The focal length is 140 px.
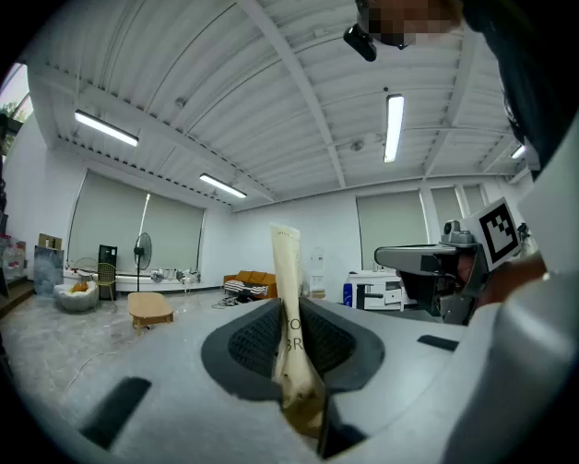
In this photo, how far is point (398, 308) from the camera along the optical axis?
77.34 inches

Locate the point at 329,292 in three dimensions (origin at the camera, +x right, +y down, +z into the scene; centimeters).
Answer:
(94.1, 143.1, 304.7)

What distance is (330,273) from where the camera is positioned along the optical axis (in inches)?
123.28

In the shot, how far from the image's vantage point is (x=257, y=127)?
5.627ft

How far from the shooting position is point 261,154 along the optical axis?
7.603 feet

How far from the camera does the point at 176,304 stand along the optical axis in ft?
7.367

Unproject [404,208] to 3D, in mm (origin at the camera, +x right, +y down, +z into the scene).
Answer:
(2640, -545, 2648)

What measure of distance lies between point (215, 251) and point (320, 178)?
3.962 meters

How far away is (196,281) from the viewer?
3584 millimetres

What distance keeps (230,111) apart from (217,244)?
13.273 ft

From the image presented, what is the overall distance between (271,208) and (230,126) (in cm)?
274.6

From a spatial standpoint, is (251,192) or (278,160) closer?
(278,160)

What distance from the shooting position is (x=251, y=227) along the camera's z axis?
4511 mm

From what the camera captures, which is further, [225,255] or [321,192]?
[225,255]

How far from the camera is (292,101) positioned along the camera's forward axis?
132.6cm

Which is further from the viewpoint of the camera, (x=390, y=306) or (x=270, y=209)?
(x=270, y=209)

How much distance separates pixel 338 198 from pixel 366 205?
69.7 centimetres
